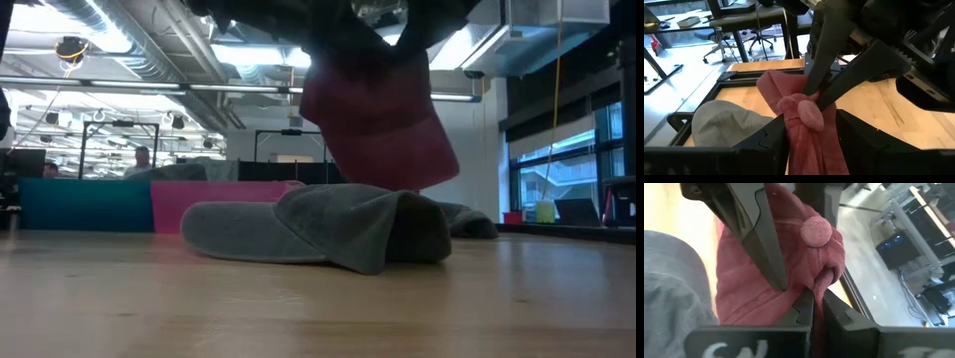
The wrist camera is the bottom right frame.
What gripper opening do I need for the top button near 815,231? Use a full sentence. The top button near 815,231 is roughly 19 mm across.
